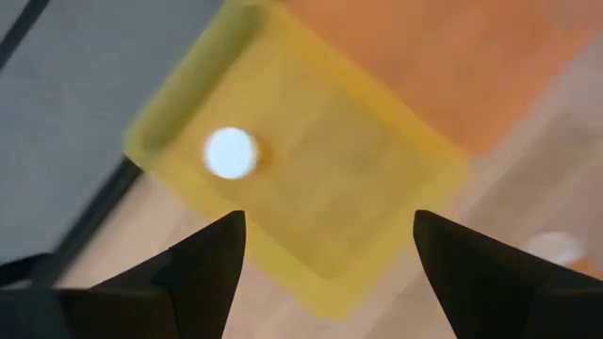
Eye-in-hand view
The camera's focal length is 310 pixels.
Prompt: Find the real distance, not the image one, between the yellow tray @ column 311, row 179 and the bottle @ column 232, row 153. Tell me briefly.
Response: approx 0.096 metres

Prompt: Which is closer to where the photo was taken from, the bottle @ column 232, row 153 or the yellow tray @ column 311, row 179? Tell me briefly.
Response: The bottle is closer to the camera.

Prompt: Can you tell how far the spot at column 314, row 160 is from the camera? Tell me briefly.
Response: It's 0.324 metres away.

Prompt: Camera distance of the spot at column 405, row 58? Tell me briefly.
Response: It's about 0.315 metres away.

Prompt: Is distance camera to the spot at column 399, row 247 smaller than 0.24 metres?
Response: No.

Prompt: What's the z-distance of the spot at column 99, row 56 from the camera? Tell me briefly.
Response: I'd estimate 0.339 metres.

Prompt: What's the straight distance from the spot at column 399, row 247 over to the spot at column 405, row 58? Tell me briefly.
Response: Just about 0.197 metres.

